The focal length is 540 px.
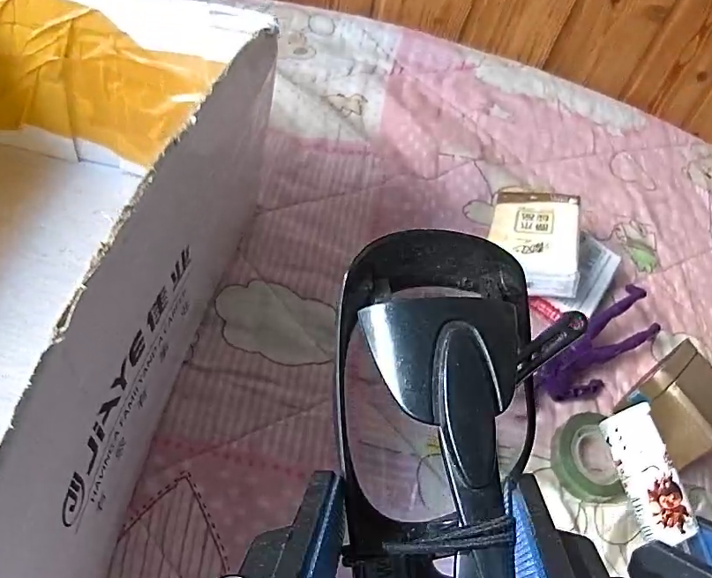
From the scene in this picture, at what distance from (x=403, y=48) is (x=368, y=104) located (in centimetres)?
10.0

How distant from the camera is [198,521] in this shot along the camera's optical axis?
0.202 meters

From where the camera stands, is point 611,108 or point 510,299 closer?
point 510,299

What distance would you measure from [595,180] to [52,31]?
0.395 metres

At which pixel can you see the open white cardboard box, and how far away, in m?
(120, 327), 0.150 m

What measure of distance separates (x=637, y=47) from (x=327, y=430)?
17.79 inches

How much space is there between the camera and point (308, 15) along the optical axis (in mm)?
455

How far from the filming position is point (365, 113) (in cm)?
37.9

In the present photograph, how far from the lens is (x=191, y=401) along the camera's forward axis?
233 mm

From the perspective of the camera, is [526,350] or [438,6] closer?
[526,350]

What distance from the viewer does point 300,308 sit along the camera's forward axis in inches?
10.74

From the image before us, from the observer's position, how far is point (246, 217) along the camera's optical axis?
0.285 metres

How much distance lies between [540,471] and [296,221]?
18.7 cm

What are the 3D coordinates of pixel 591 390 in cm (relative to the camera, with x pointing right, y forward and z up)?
(12.7, 27.2, -5.4)

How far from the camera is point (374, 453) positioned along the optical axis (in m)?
0.235

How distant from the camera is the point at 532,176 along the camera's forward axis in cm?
37.5

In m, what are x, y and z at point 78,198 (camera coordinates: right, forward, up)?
(-0.164, 0.288, 0.056)

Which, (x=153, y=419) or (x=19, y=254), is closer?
(x=153, y=419)
